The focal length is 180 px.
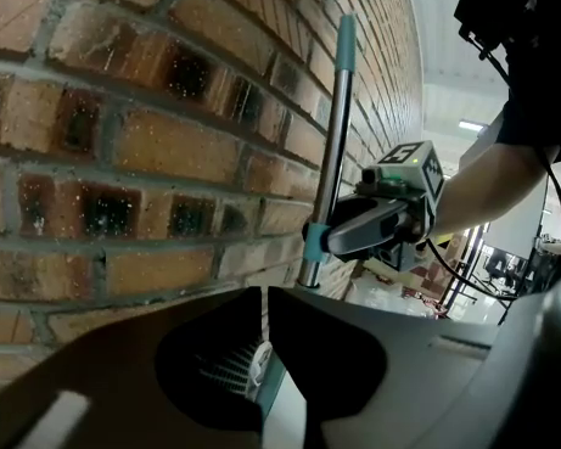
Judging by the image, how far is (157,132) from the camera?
110 mm

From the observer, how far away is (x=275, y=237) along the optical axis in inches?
11.25

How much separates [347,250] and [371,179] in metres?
0.113

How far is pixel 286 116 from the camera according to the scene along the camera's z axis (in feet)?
0.668

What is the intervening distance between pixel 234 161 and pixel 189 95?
76mm

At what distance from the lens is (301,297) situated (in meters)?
0.093

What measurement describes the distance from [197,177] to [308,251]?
0.421 feet

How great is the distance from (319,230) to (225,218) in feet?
0.330

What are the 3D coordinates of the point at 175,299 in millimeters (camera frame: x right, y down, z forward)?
(-116, 89, 185)

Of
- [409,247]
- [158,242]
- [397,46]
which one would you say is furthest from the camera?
[397,46]

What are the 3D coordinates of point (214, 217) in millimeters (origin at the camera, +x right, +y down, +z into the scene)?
(-69, -7, 185)

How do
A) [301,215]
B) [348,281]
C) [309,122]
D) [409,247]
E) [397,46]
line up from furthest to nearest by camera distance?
[348,281]
[397,46]
[301,215]
[309,122]
[409,247]

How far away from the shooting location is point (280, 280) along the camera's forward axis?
0.356 meters

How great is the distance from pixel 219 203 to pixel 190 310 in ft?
0.422

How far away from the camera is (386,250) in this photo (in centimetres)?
22.0

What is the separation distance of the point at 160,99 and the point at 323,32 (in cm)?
26.6

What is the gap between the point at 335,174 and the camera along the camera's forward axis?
15.5 centimetres

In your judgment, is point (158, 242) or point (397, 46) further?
point (397, 46)

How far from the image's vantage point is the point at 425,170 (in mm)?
171

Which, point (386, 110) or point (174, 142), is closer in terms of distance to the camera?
point (174, 142)

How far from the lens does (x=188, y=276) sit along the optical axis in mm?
187

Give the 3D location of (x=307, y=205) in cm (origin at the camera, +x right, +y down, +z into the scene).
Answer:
(4.8, -3.4, 32.3)

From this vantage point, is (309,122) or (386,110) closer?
(309,122)
